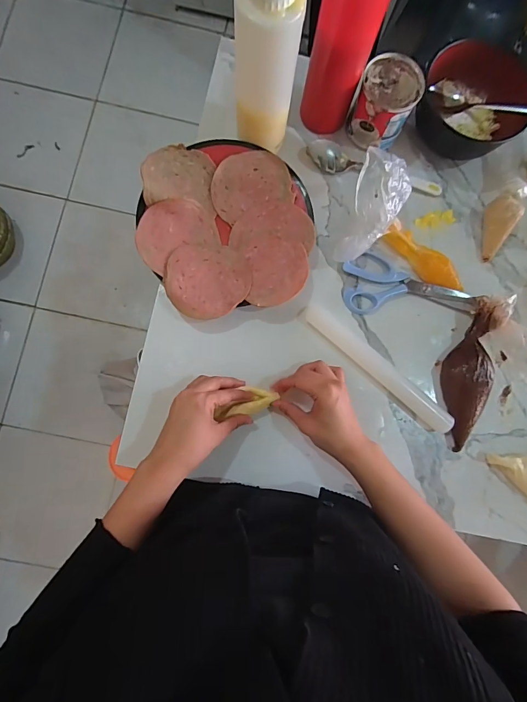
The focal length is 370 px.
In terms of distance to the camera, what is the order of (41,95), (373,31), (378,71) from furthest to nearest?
(41,95), (378,71), (373,31)

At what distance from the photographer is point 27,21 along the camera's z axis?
4.608ft

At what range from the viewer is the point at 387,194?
0.41 metres

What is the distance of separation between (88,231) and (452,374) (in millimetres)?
1285

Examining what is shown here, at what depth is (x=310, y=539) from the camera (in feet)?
0.96

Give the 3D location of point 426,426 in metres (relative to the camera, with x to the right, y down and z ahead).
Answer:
(0.207, 0.096, 0.467)

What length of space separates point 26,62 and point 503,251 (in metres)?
1.76

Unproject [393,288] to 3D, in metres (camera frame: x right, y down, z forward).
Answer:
(0.169, -0.082, 0.481)

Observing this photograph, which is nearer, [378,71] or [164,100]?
[378,71]

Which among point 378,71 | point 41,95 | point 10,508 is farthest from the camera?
point 41,95

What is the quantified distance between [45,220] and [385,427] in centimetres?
139.0

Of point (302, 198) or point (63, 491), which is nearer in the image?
point (302, 198)

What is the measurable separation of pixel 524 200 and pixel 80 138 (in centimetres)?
149.3

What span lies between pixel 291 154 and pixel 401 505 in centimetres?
45.9

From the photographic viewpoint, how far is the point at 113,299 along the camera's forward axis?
4.304 ft

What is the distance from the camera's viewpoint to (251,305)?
452 millimetres

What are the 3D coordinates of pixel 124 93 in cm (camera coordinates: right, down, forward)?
(-53.0, -98.4, 140.7)

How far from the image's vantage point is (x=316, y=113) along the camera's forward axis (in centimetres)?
48.7

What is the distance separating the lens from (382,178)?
0.41m

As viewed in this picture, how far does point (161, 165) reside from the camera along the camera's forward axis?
460 millimetres

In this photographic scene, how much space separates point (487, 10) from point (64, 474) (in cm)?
199.2

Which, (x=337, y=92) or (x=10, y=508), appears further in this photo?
(x=10, y=508)

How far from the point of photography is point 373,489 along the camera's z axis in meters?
0.39
